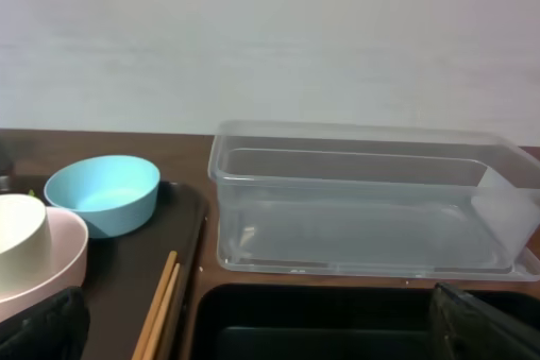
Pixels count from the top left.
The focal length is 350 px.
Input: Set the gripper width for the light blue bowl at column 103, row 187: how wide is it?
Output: About 112 mm
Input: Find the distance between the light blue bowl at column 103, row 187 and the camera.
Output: About 429 mm
